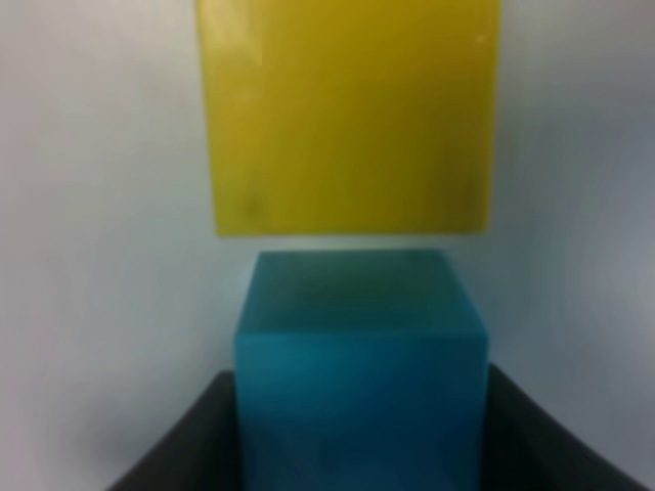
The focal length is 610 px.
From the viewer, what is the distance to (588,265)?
12.9cm

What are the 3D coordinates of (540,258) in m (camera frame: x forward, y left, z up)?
(0.127, -0.044, -0.002)

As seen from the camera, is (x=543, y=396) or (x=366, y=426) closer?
(x=366, y=426)

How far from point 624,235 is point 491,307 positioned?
3.0 centimetres

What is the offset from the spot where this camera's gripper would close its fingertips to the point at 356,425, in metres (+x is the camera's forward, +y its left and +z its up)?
(-0.013, -0.001, 0.000)

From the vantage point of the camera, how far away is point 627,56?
11.7 cm

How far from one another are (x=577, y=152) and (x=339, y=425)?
70 mm

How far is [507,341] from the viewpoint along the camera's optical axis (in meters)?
0.132

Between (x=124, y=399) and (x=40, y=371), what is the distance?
0.032 metres

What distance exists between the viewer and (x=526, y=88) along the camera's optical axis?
118mm

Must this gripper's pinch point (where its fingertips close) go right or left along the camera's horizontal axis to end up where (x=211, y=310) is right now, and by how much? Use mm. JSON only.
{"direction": "left", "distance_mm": 28}

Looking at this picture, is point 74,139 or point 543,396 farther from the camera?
point 543,396

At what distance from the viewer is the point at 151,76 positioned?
113mm

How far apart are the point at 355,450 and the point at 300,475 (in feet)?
0.036

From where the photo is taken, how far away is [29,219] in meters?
0.119

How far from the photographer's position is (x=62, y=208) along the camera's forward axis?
119 mm

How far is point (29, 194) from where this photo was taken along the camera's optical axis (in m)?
0.118

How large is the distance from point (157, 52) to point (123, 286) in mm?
46

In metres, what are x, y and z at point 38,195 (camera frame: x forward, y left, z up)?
(0.118, 0.054, 0.010)

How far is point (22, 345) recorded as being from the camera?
0.414 ft

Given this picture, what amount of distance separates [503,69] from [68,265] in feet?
0.301

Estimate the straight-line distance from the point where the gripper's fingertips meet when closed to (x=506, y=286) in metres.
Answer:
0.041

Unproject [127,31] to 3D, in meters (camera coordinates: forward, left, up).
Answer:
(0.110, 0.035, 0.039)
